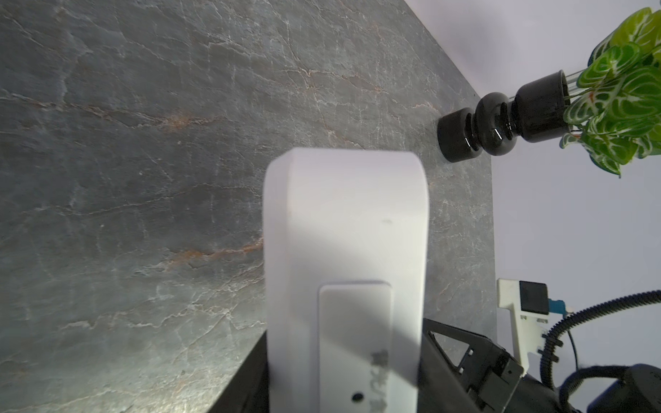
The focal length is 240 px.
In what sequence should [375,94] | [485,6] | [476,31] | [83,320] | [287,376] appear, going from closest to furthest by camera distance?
1. [287,376]
2. [83,320]
3. [375,94]
4. [485,6]
5. [476,31]

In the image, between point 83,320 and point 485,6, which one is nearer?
point 83,320

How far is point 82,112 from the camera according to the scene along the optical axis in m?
0.162

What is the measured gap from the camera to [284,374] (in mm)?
68

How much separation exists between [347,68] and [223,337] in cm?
31.9

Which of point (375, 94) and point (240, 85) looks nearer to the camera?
point (240, 85)

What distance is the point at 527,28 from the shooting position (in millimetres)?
495

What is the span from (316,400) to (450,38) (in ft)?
2.150

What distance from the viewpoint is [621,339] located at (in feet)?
1.503

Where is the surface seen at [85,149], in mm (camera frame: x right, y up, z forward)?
(-160, 35, 161)

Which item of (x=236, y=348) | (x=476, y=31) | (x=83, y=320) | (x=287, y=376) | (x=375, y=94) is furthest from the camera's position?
(x=476, y=31)

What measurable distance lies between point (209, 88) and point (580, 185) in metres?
0.743

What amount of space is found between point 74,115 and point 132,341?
14.4cm

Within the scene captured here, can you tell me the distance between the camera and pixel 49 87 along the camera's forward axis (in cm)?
15.4

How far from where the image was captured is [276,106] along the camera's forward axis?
253 millimetres

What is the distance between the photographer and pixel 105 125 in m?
0.168

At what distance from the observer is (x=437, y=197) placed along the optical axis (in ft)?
1.449

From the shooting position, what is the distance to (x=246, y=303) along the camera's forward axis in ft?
0.704

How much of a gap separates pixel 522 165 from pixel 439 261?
15.66 inches

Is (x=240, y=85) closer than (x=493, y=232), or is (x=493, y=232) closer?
(x=240, y=85)

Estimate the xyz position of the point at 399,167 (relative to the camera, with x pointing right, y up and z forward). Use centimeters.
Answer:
(1.7, 0.9, 6.1)

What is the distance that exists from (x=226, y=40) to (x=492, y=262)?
0.665 meters

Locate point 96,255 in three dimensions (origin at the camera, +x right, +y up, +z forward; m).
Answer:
(-0.151, -0.029, 0.160)
